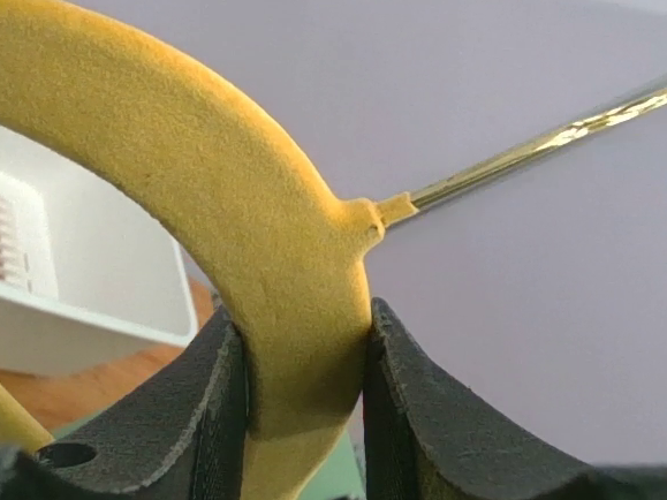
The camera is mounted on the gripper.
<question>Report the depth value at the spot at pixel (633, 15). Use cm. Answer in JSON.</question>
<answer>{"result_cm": 99.9}</answer>
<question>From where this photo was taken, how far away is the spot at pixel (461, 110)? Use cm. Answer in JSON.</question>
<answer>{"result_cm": 106.5}</answer>
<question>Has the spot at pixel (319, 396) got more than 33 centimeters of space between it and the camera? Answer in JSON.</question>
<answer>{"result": false}</answer>
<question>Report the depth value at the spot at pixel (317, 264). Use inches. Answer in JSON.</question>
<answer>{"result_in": 4.9}</answer>
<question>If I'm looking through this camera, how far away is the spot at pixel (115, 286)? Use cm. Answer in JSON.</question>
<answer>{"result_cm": 79.9}</answer>
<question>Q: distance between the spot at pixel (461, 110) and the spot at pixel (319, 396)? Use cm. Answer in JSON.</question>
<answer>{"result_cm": 97.6}</answer>
